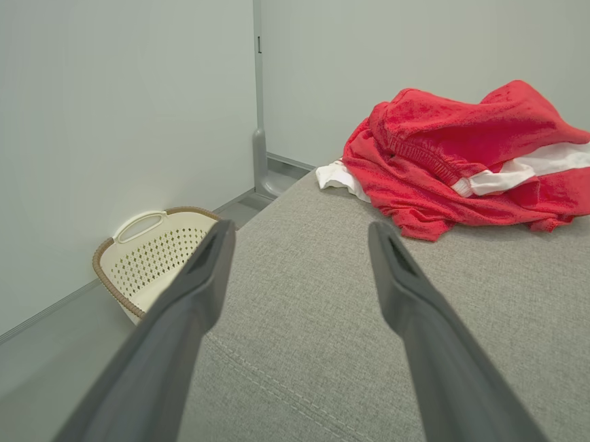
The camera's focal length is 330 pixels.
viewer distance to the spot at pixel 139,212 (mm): 651
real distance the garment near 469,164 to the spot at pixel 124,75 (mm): 526
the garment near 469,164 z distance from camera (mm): 302
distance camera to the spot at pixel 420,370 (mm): 71
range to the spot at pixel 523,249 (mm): 306
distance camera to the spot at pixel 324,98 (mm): 929
